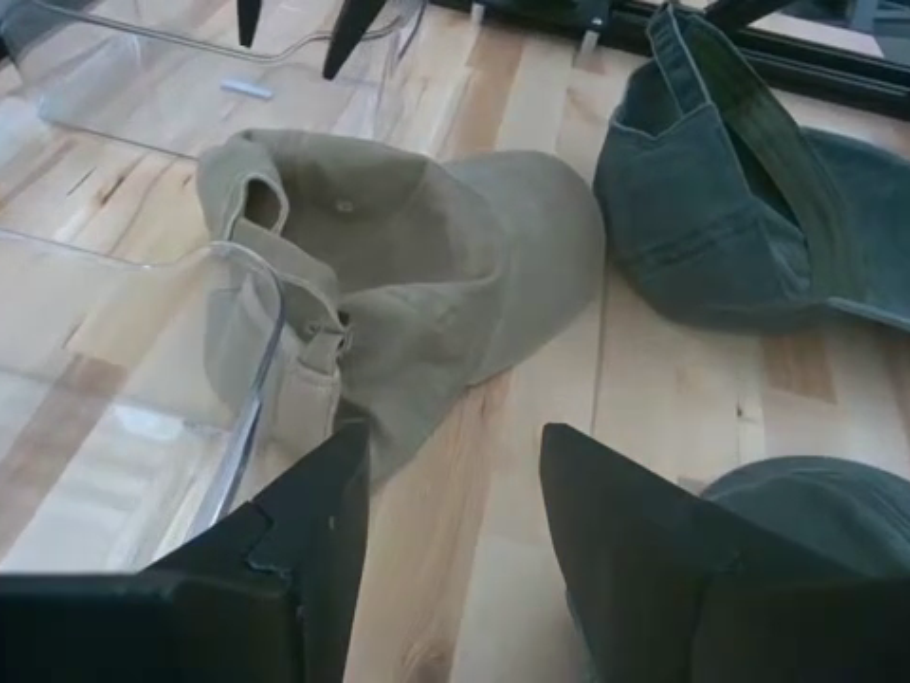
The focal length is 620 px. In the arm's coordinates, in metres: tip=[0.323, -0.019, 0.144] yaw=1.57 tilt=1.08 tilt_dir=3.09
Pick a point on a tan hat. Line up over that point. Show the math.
Tan hat: at (435, 257)
Going straight down, the gripper lands: below the picture
Offset right in the picture ≈ 0.015 m
Offset up in the picture ≈ 0.186 m
Picture right, in the arm's axes = (cos(yaw), sin(yaw)) = (cos(1.57), sin(1.57)) = (0.001, 1.000)
Picture up, in the arm's axes = (-sin(yaw), cos(yaw)) = (-1.000, 0.001)
Move = offset right * picture right + offset up * picture up = 0.015 * (0.001, 1.000) + 0.186 * (-1.000, 0.001) = (-0.186, 0.015) m
New position = tip + move = (0.323, -0.019) + (-0.186, 0.015) = (0.137, -0.004) m
Length of the move = sqrt((-0.186)^2 + 0.015^2) = 0.187 m
Lined up before the move (within 0.02 m)? 0.187 >= 0.02, so no
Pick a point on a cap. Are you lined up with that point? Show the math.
Cap: at (744, 224)
Going straight down, the gripper lands: below the picture
Offset right in the picture ≈ 0.166 m
Offset up in the picture ≈ 0.189 m
Picture right, in the arm's axes = (cos(yaw), sin(yaw)) = (cos(1.57), sin(1.57)) = (0.001, 1.000)
Picture up, in the arm's axes = (-sin(yaw), cos(yaw)) = (-1.000, 0.001)
Move = offset right * picture right + offset up * picture up = 0.166 * (0.001, 1.000) + 0.189 * (-1.000, 0.001) = (-0.189, 0.166) m
New position = tip + move = (0.323, -0.019) + (-0.189, 0.166) = (0.134, 0.147) m
Length of the move = sqrt((-0.189)^2 + 0.166^2) = 0.252 m
Lined up (within 0.02 m)? 0.252 >= 0.02, so no
